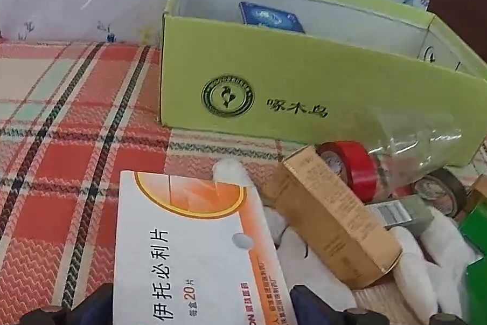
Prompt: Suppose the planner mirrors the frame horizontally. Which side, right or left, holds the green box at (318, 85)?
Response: left

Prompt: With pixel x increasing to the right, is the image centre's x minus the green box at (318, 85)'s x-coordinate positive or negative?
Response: negative

